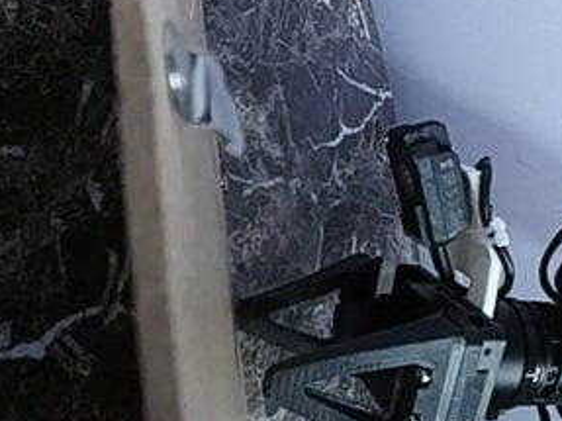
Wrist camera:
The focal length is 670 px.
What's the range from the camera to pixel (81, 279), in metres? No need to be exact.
The depth is 0.26 metres.
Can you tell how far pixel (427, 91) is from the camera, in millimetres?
It's 665 millimetres away.
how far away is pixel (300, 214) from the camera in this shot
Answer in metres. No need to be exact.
0.42 metres, roughly.
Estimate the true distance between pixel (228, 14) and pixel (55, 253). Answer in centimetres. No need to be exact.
They're about 19 centimetres apart.
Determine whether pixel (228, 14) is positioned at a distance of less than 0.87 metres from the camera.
yes
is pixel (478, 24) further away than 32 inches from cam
no
